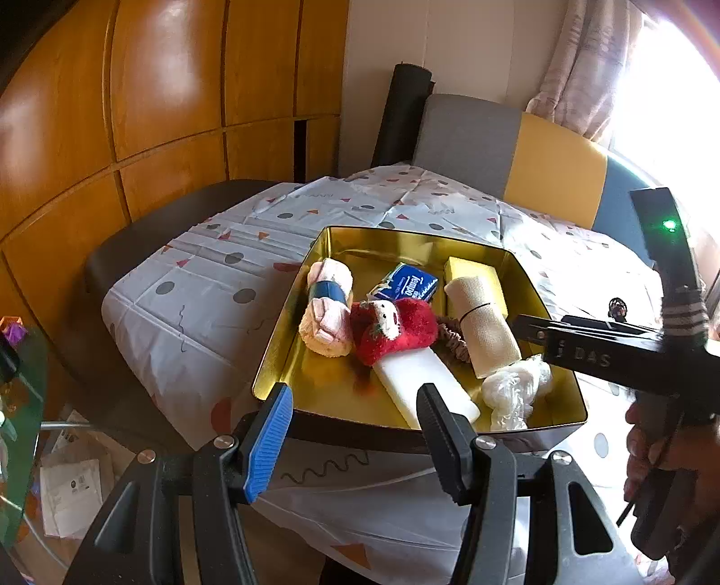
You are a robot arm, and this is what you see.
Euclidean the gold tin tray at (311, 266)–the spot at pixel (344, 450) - 20.5 cm.
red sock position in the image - (396, 330)
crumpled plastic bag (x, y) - (515, 389)
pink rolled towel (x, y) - (326, 310)
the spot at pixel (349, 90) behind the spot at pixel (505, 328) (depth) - 86.5 cm.
